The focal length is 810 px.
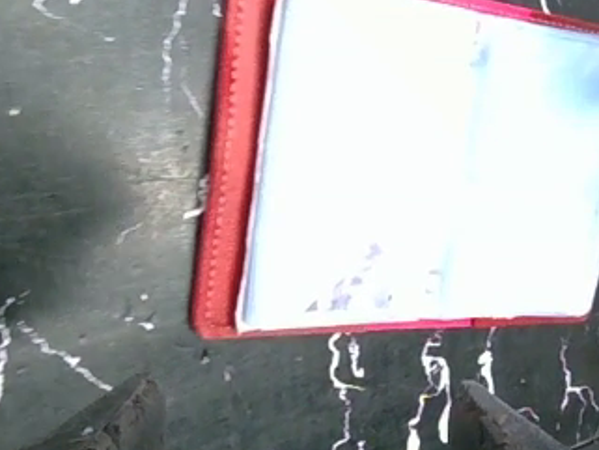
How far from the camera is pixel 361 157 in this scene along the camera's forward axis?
22.8 cm

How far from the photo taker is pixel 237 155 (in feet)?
0.712

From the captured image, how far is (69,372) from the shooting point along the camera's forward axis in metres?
0.213

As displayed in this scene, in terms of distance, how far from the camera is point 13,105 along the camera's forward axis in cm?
19.2

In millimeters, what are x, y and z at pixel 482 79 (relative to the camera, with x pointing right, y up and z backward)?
(55, 43, -243)

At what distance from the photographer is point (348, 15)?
0.216m

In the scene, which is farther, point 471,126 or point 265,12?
point 471,126

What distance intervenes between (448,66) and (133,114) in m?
0.091

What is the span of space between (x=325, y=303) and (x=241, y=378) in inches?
1.36

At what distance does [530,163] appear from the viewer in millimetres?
260

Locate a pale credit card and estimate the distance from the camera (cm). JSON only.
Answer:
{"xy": [362, 185], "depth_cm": 23.1}

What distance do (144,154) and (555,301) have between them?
155mm

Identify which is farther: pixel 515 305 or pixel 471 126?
pixel 515 305

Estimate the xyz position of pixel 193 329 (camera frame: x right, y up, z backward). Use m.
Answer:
(-0.030, -0.030, -0.226)

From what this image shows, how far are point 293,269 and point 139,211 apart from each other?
45 millimetres

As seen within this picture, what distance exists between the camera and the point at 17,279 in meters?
0.201

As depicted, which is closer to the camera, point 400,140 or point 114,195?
point 114,195

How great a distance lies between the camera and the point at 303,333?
246mm
